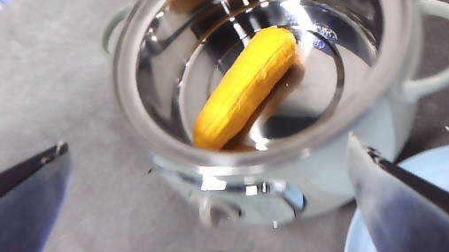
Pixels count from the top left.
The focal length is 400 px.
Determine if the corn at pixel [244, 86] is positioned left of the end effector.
no
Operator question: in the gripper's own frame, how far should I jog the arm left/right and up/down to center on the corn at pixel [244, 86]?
right: 2.8 centimetres / down: 5.8 centimetres
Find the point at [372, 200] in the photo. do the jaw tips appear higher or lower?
higher
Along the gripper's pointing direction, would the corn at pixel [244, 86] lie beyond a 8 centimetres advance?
yes
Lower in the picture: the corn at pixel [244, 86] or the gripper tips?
the gripper tips
